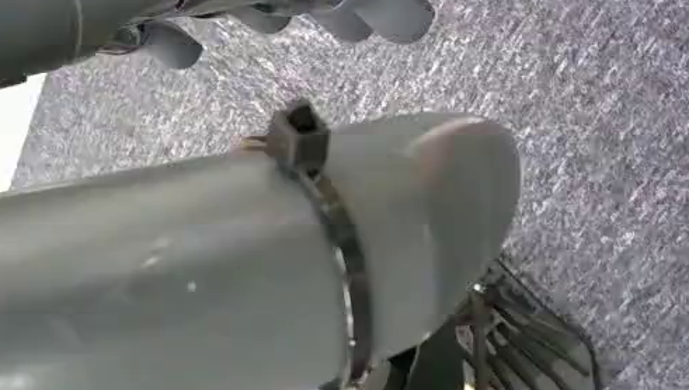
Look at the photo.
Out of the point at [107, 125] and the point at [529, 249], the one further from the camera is the point at [107, 125].
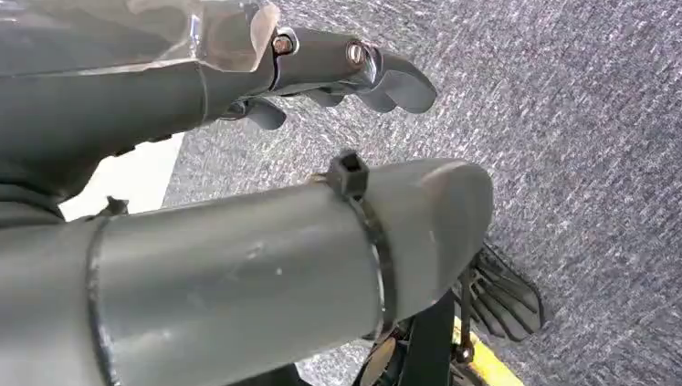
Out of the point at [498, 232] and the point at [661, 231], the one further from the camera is the point at [498, 232].
